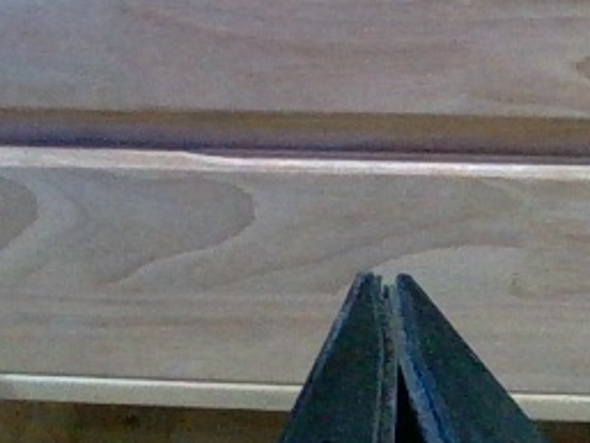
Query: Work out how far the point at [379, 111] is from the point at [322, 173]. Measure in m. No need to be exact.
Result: 0.04
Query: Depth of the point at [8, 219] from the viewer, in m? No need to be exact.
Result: 0.43
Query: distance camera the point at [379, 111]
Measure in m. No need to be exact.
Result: 0.37
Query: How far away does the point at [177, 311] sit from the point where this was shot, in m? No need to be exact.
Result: 0.45
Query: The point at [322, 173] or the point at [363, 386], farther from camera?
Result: point at [322, 173]
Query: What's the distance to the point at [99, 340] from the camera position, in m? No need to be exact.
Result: 0.47
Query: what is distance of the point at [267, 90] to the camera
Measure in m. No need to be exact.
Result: 0.37
